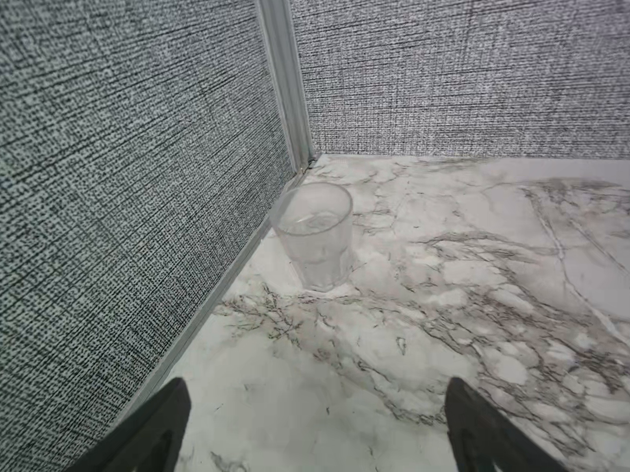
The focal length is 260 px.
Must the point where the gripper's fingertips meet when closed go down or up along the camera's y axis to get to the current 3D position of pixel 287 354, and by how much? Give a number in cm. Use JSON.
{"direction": "down", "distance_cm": 5.4}

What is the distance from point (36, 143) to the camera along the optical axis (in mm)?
209

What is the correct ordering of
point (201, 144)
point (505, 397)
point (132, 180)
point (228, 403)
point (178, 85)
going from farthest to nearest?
point (201, 144), point (178, 85), point (132, 180), point (228, 403), point (505, 397)

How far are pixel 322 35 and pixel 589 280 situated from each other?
0.479 metres

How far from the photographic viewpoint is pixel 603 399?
190 mm

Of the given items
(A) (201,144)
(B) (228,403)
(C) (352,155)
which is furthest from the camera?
(C) (352,155)

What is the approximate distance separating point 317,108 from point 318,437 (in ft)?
1.652

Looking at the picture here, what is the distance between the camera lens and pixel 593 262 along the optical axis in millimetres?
269

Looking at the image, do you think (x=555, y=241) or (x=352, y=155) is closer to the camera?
(x=555, y=241)

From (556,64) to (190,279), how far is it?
0.578 meters

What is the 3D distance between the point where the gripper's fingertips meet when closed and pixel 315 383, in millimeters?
154

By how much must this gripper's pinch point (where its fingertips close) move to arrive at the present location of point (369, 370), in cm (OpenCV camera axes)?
(4.9, 5.8, 13.8)

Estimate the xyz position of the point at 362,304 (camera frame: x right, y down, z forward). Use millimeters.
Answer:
(51, 68, 279)

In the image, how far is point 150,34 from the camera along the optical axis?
0.281 m

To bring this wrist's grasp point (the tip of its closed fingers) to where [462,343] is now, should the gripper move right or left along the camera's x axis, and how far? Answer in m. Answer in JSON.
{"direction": "right", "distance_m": 0.132}

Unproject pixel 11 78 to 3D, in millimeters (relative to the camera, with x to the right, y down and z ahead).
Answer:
(-221, -107, 194)

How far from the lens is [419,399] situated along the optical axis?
0.686ft

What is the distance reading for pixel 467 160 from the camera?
436mm

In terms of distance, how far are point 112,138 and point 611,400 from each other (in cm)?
46.3

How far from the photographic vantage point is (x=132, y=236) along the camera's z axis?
284mm

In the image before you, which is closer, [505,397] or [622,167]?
[505,397]

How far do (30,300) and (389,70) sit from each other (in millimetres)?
528

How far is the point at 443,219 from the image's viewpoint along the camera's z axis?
348mm

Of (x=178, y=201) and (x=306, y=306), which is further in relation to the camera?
(x=178, y=201)

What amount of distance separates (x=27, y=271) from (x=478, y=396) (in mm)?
311

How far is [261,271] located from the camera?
0.336m

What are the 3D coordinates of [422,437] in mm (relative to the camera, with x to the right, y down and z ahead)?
(79, 139, 192)
